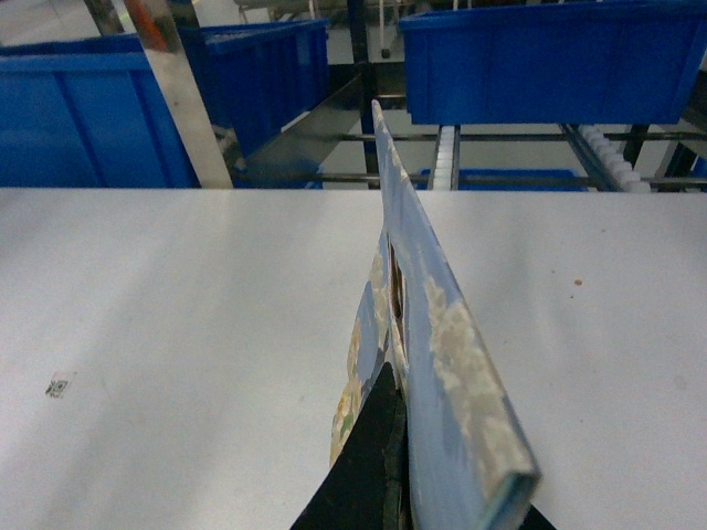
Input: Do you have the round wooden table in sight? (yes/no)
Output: No.
Input: Distance of the white-grey table at pixel [200, 310] from the lens? [cm] Round it. (Use "NOT_FOUND" if it's out of view.)
Output: That's 34 centimeters.
